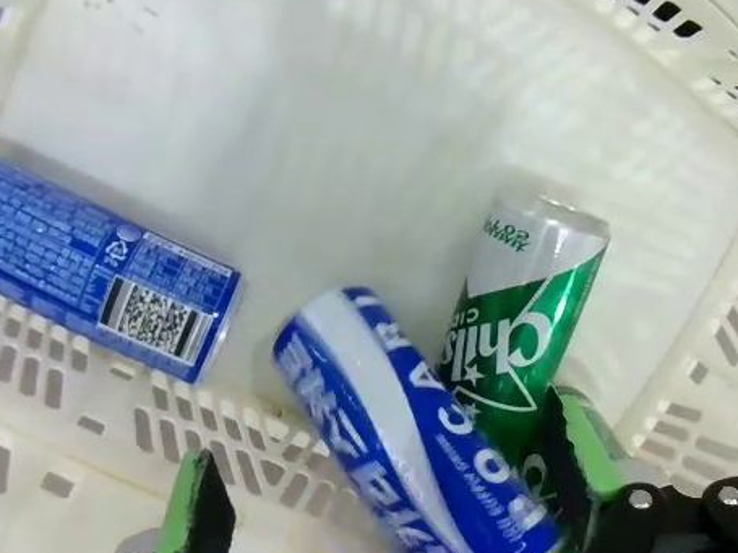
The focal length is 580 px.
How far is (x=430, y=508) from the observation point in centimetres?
19.8

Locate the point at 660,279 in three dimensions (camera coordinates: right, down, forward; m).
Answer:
(0.152, 0.001, 0.280)

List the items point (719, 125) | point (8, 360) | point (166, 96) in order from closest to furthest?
point (8, 360), point (166, 96), point (719, 125)

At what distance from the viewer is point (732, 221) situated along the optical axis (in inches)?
10.81

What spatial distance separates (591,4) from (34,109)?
248 millimetres

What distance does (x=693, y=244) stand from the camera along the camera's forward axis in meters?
0.276

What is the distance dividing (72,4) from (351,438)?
0.711ft

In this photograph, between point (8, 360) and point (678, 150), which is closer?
point (8, 360)

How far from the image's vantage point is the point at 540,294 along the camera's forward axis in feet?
0.710

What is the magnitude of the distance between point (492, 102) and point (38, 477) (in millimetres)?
230

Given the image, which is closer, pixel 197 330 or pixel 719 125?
pixel 197 330

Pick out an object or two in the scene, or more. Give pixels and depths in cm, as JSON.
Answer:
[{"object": "green can", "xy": [524, 325], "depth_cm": 22.0}, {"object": "basket floor", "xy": [317, 88], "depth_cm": 23.7}]

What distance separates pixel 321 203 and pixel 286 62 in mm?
63

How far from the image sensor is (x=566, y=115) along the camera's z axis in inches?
9.84

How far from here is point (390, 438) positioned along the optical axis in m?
0.206

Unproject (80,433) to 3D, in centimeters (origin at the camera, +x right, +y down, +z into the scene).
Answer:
(-10.6, 5.7, 19.2)

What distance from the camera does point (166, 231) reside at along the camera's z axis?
0.249 m

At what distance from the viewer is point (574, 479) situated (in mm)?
117
